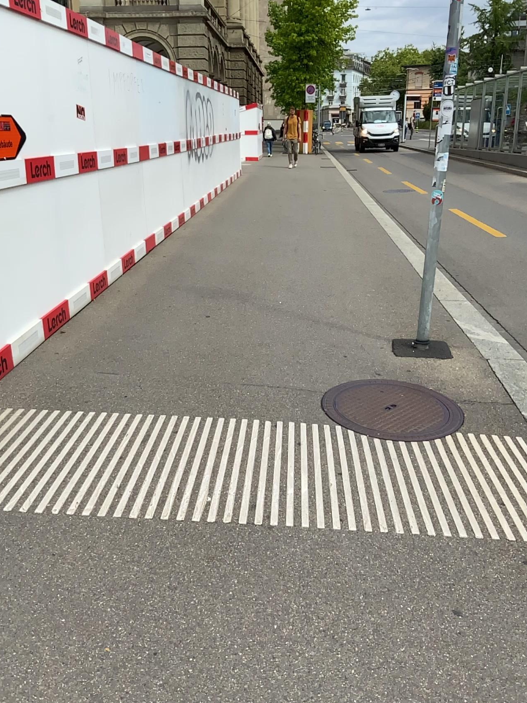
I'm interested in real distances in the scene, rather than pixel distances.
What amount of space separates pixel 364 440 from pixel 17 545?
165 centimetres

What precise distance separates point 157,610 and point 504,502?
1.49 meters

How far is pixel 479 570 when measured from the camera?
2316 mm

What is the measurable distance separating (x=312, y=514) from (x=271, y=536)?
0.22 m

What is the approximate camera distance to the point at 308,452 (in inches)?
122

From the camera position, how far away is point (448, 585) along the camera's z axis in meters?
2.23

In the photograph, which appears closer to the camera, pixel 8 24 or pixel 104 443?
pixel 104 443

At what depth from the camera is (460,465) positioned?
3.02 m

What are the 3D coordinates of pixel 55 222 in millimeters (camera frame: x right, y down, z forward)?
(-1429, -880, 4554)

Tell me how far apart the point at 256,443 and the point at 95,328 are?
198 centimetres

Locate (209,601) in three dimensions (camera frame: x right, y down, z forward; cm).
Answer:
(-17, 80, 213)

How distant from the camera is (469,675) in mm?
1862

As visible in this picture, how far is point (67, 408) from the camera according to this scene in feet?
11.4

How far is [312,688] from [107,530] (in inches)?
40.2

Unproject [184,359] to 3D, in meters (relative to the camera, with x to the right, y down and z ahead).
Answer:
(-0.49, 0.05, 4.16)

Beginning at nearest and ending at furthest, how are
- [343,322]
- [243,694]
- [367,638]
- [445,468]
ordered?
[243,694] < [367,638] < [445,468] < [343,322]

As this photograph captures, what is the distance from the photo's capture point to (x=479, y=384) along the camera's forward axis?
395 centimetres

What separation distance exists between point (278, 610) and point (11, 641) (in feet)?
2.61

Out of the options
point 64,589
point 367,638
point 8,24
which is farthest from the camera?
point 8,24

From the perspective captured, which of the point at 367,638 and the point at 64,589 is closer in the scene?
the point at 367,638

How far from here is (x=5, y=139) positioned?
3.70m

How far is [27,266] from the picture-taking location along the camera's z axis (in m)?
4.12

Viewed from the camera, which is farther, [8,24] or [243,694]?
[8,24]
